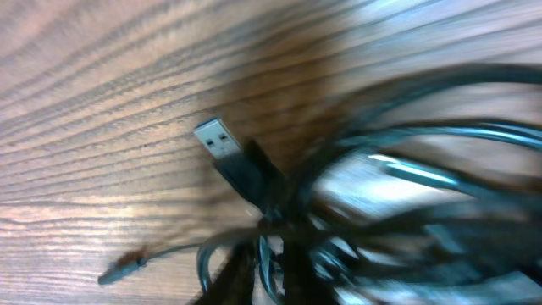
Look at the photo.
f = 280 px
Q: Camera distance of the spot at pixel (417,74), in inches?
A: Approx. 3.7 inches
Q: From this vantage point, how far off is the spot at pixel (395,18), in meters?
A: Approx. 0.089 meters
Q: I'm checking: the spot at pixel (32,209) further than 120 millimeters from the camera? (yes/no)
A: Yes
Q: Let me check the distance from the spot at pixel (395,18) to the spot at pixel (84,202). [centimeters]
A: Approx. 16.9 centimeters
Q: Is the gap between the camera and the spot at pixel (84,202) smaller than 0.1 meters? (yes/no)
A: No
